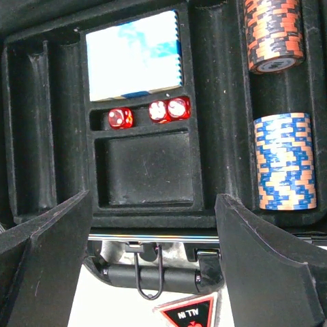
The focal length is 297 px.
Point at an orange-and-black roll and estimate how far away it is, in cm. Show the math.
Pixel: (276, 34)
Edges: (247, 37), (300, 32)
Span in pixels = √((300 − 247)² + (37 − 32)²) = 53 px
True span ≈ 3.6 cm
Distance from the camera = focal length × true span ÷ span in pixels = 297 × 3.6 ÷ 53 = 20.2 cm
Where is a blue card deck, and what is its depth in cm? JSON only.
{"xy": [132, 54], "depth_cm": 26.1}
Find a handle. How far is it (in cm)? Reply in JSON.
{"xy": [152, 276], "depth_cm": 26.8}
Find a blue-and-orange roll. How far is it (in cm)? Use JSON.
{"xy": [284, 160], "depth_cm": 20.3}
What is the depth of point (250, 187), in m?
0.23
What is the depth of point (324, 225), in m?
0.20
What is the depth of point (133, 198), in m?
0.29
